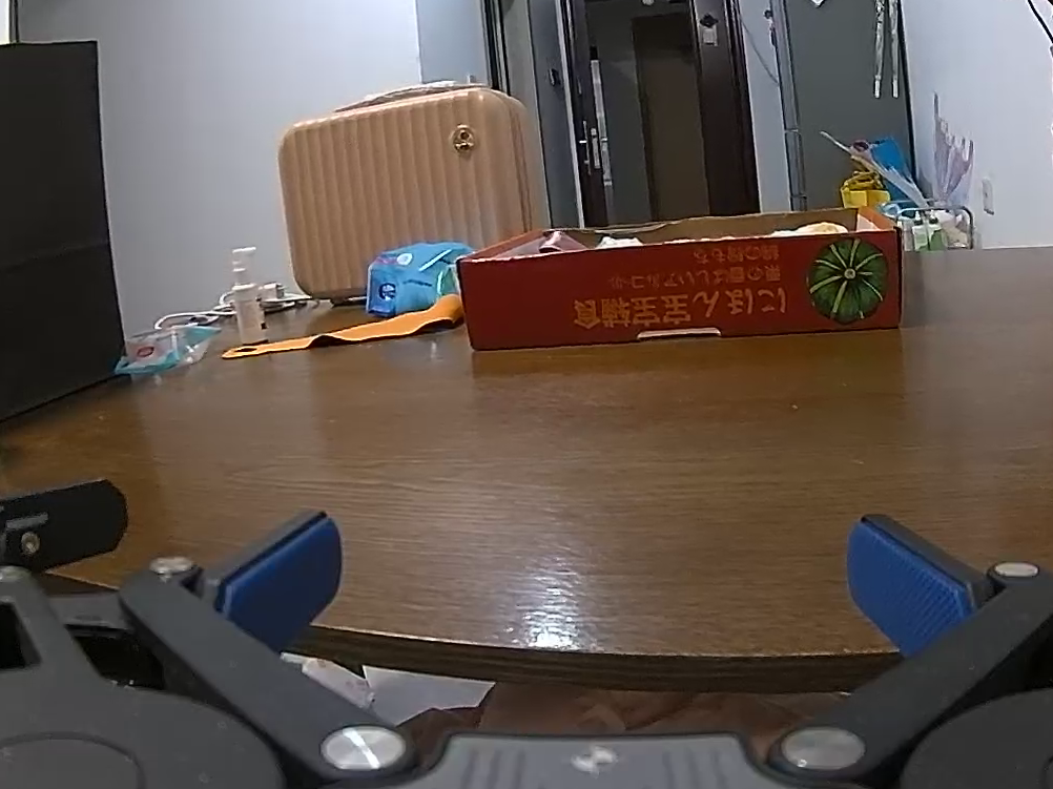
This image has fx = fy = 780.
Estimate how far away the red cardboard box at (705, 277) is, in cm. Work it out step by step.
Actual size ≈ 32.7 cm
Edge pixels: (461, 291), (904, 266)
Size in the image = √((904 − 461)² + (291 − 266)²) = 444 px
Depth = focal length × actual size ÷ size in the image = 780 × 32.7 ÷ 444 = 57.4 cm
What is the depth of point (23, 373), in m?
0.54
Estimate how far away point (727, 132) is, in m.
4.89
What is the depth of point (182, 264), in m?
3.44
